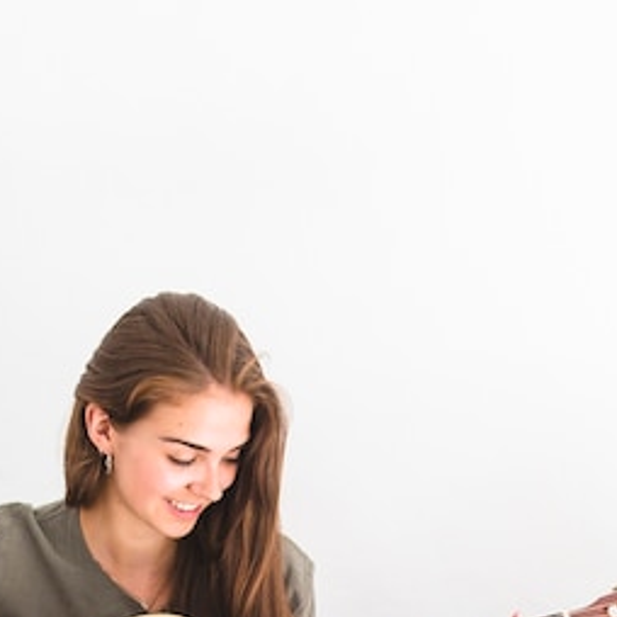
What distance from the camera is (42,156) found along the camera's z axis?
2.35 metres

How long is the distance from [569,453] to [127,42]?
37.8 inches

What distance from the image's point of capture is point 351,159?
2.41 meters

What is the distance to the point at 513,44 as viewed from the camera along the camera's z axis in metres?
2.42

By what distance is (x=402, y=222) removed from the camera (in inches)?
95.2

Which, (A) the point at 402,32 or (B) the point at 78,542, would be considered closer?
(B) the point at 78,542

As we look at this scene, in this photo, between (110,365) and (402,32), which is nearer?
(110,365)

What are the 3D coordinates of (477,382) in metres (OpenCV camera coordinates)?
(0.27, 0.12, 2.45)

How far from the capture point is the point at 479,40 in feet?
7.93

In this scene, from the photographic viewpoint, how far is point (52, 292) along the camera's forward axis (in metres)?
2.36

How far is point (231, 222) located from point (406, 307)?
1.01ft

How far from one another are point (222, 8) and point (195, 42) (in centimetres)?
7

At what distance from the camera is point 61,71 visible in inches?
92.3

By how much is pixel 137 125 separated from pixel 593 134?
0.72 meters

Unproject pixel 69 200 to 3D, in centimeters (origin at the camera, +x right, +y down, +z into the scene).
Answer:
(-37, -17, 235)

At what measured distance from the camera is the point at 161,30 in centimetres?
236

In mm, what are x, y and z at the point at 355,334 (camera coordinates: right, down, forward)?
(74, 41, 2423)

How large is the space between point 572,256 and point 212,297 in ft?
1.88

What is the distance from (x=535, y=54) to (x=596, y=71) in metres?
0.10

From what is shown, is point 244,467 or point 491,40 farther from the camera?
point 491,40

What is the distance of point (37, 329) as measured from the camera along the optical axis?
7.74 feet
